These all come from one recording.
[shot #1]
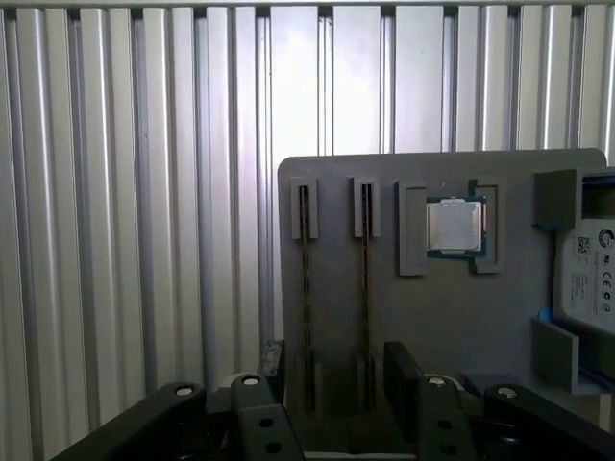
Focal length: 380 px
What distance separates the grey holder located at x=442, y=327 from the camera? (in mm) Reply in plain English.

Estimated at 241 mm.

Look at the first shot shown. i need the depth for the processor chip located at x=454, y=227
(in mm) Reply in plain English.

The processor chip located at x=454, y=227 sits about 228 mm away.

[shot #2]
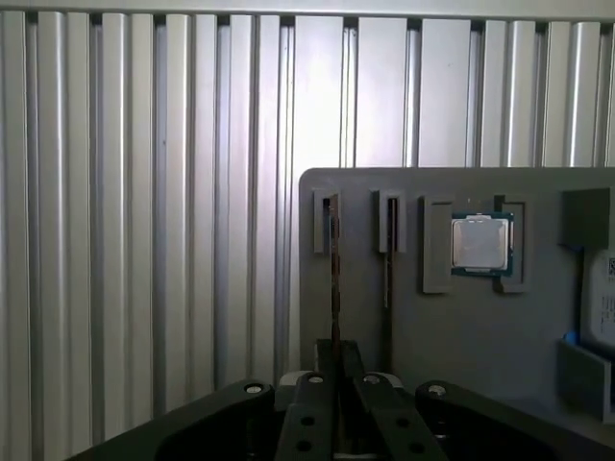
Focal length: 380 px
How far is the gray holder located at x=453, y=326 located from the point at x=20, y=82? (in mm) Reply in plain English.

Approximately 308 mm.

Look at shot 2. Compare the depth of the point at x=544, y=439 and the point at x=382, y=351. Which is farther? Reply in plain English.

I think the point at x=382, y=351.

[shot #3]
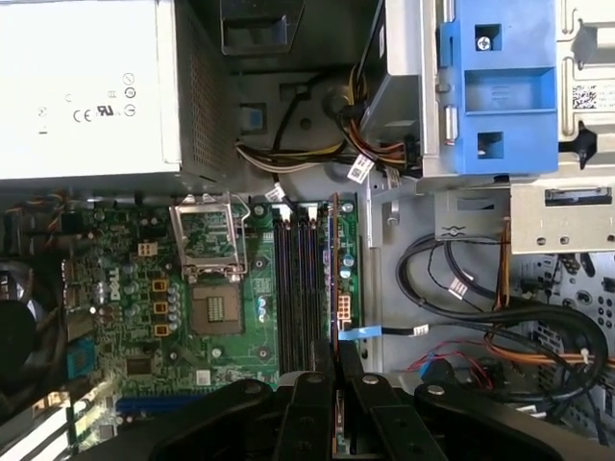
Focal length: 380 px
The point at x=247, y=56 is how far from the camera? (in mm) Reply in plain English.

Close to 168 mm.

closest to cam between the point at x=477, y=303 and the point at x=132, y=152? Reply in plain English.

Pretty sure it's the point at x=132, y=152.

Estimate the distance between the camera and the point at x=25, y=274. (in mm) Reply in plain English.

234 mm or so.

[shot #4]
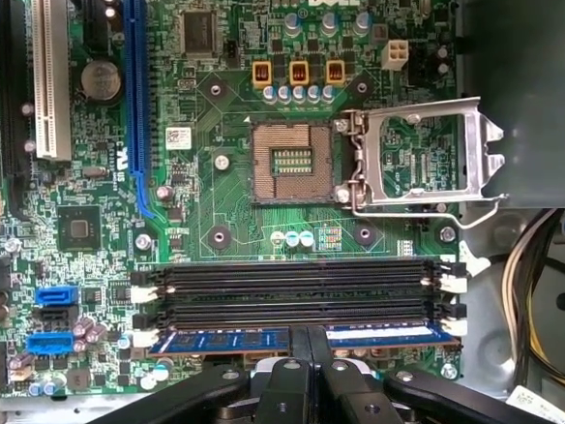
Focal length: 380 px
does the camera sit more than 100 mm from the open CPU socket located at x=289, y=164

yes

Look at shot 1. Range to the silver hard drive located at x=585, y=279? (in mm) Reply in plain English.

Close to 206 mm.

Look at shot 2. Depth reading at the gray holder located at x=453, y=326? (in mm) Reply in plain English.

233 mm or so.

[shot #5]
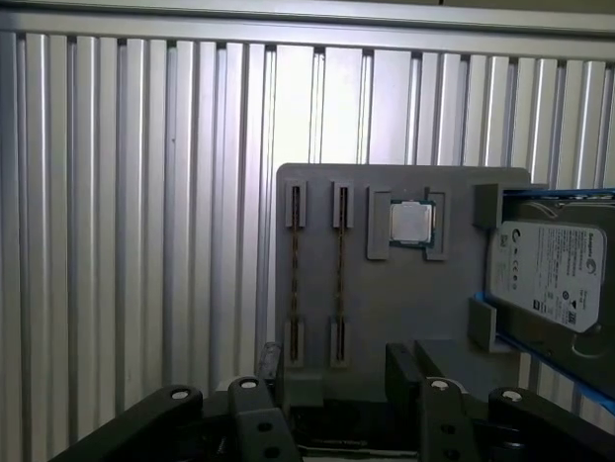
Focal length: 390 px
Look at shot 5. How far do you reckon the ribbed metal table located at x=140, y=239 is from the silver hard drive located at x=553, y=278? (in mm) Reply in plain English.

It comes to 301 mm.

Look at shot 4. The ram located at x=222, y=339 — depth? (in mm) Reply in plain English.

Approximately 175 mm.

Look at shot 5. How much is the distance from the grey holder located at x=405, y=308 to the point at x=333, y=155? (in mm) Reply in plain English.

They're about 137 mm apart.

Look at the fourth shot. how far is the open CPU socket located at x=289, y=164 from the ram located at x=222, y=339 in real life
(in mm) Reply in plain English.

About 92 mm.

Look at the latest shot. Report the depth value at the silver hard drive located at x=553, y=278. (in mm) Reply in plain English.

Its depth is about 232 mm.

